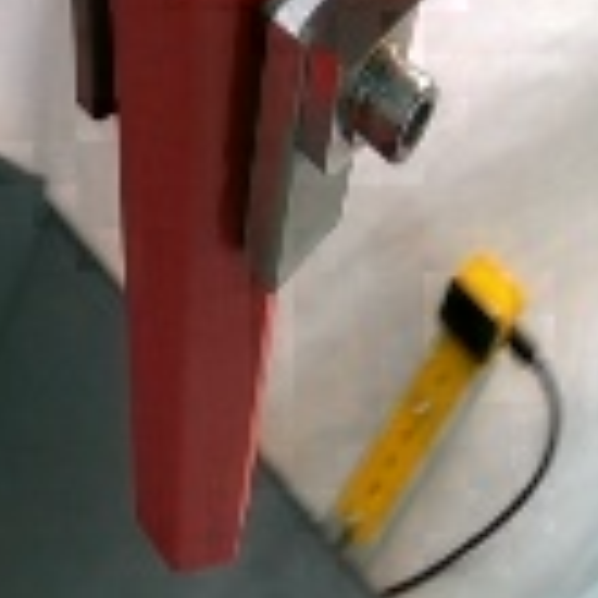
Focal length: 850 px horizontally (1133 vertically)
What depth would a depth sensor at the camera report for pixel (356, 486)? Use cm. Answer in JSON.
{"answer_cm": 64.5}
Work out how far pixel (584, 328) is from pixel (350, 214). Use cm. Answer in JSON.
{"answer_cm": 17.7}
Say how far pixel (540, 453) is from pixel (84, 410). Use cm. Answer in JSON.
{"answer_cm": 32.8}
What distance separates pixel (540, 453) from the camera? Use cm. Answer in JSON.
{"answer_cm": 64.4}
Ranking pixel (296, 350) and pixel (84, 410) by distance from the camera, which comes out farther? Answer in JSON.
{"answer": "pixel (296, 350)"}
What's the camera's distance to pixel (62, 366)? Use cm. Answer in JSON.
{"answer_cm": 61.7}
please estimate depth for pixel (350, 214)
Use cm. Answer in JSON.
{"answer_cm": 68.5}
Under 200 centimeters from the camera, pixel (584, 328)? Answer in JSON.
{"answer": true}
